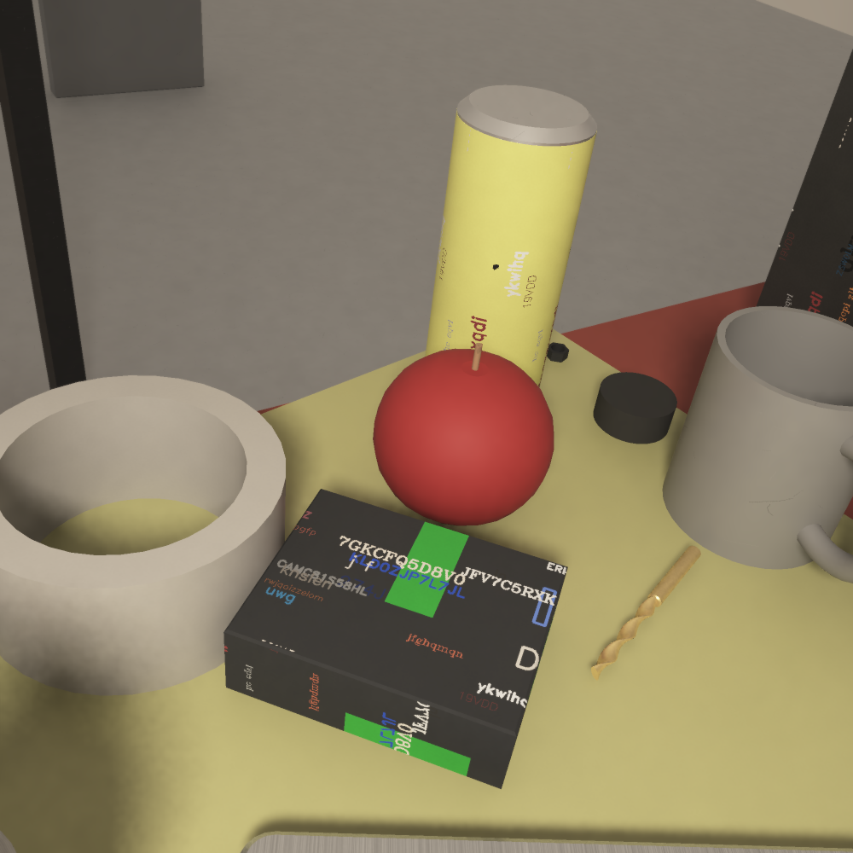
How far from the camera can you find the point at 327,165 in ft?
9.190

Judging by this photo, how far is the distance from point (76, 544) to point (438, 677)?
0.145m

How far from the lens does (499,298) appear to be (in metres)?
0.365

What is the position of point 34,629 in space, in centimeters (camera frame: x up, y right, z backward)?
(-5.8, -11.3, -26.6)

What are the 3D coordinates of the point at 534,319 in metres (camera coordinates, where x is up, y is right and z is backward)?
(0.043, 0.044, -0.376)

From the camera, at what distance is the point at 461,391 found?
322 mm

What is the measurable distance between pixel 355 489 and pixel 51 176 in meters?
1.287

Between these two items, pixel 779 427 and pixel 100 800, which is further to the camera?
pixel 779 427

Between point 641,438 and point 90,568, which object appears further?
point 641,438

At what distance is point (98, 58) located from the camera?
117.44 inches

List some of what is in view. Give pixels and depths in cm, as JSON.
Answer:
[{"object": "cap", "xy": [635, 408], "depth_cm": 40.6}]

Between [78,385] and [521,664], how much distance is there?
178 mm

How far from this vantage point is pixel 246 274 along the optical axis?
223.3 cm

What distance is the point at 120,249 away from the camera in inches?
89.06

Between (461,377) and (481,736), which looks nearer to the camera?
(481,736)

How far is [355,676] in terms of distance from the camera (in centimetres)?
26.4

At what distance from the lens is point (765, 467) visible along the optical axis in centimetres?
33.1

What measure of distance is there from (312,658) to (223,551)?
0.040 m
